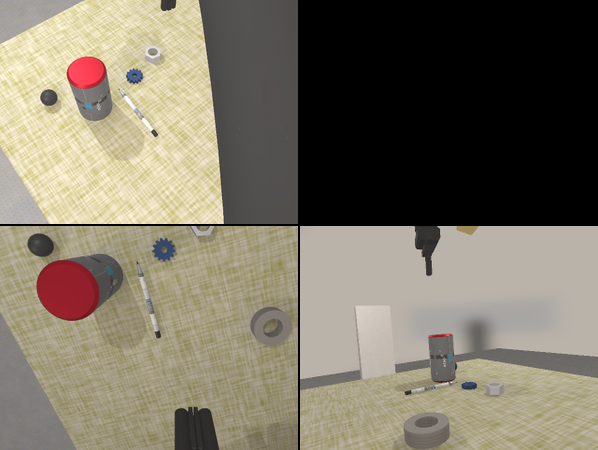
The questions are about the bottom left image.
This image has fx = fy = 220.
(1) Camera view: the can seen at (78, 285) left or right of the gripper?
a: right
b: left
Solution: b
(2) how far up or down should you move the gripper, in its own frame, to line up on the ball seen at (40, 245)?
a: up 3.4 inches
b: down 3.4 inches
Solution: a
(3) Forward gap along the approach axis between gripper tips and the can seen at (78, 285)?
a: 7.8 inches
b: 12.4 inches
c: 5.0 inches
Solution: c
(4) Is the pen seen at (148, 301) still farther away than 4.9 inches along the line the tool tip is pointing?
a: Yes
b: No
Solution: a
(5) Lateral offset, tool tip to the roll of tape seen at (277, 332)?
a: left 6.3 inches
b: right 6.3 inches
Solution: b
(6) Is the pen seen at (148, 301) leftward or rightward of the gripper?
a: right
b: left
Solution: b
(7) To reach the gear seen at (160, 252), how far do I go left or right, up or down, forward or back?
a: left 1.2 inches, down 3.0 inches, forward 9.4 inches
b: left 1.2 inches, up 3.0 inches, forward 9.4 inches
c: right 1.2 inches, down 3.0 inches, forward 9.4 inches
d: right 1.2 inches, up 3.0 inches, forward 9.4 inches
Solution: b
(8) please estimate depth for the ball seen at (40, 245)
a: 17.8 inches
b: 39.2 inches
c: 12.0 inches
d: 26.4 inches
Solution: c
